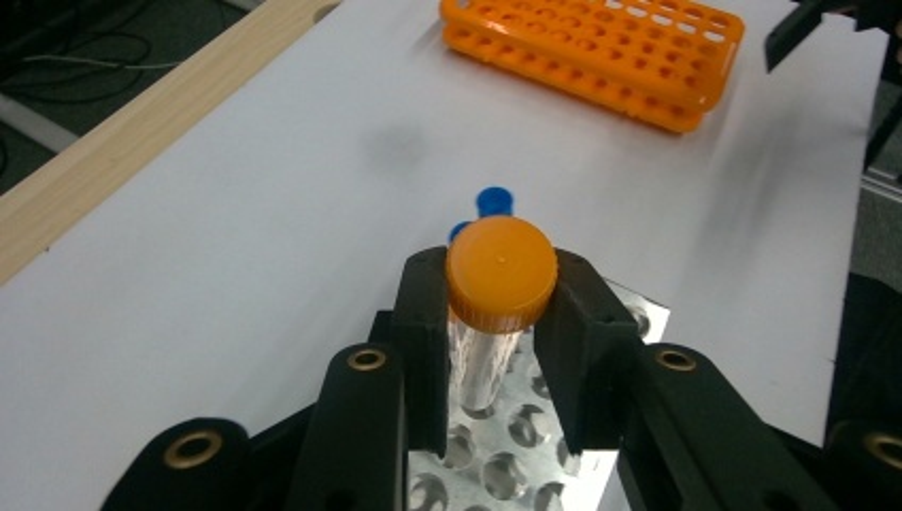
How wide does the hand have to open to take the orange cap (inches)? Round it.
1 inch
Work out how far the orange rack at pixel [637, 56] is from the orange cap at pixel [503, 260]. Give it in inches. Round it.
14 inches
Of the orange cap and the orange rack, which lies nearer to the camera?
the orange cap
